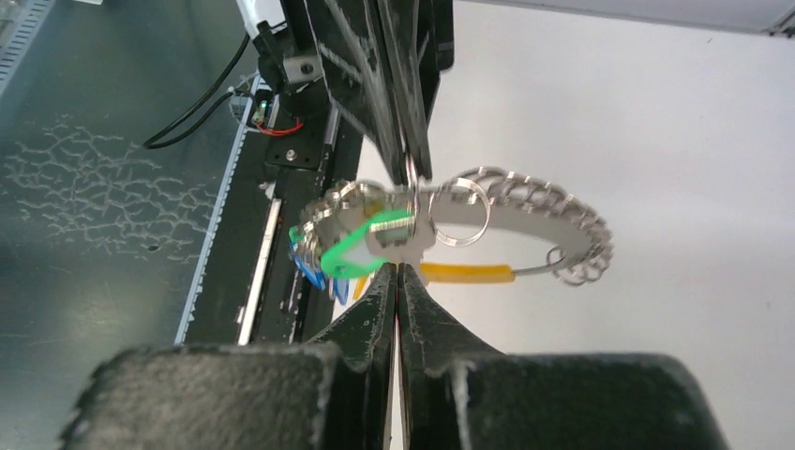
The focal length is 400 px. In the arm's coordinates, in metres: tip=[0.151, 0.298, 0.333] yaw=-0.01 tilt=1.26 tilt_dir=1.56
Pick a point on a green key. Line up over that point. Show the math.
Green key: at (352, 248)
Where the gripper would land: (397, 344)
Offset right in the image ≈ -0.017 m
Offset up in the image ≈ 0.010 m
Image right, in the arm's axes = (cos(yaw), sin(yaw)) = (cos(-0.01), sin(-0.01)) = (1.000, -0.010)
Image up, in the arm's axes = (-sin(yaw), cos(yaw)) = (0.010, 1.000)
Move = offset right × image right + offset up × image up = -0.017 × (1.000, -0.010) + 0.010 × (0.010, 1.000) = (-0.017, 0.010) m
Goal = tip + move = (0.151, 0.298) + (-0.017, 0.010) = (0.134, 0.308) m
Length of the move = √((-0.017)² + 0.010²) = 0.01972 m
Lined up before moving (within 0.02 m)? 0.01972 < 0.02, so yes
